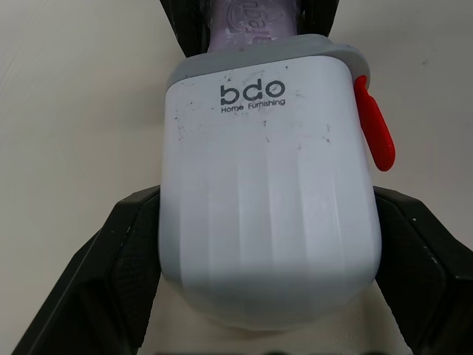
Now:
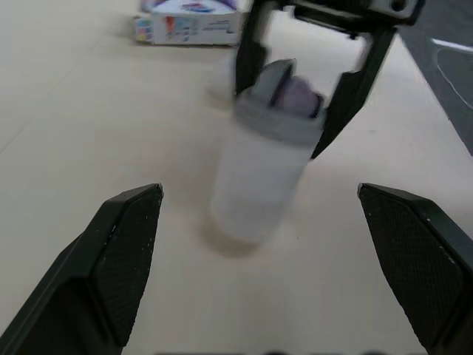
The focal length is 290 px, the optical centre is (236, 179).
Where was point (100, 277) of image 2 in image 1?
on the gripper
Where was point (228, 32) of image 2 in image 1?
out of view
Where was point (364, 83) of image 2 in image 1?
out of view
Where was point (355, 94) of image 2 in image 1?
out of view
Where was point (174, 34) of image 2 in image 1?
out of view
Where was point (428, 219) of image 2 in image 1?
on the gripper
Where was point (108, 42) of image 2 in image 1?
out of view
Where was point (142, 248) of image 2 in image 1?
on the gripper
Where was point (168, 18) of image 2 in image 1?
out of view
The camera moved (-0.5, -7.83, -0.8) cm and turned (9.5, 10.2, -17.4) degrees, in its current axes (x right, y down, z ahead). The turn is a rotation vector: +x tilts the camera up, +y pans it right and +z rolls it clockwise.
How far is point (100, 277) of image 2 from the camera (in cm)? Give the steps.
Same point in image 1: it moves with the camera, so can't triangulate
Estimated depth ≈ 5.8 cm
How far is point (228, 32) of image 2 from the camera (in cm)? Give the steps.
Same point in image 1: out of view, so can't triangulate
Estimated depth ≈ 30.5 cm
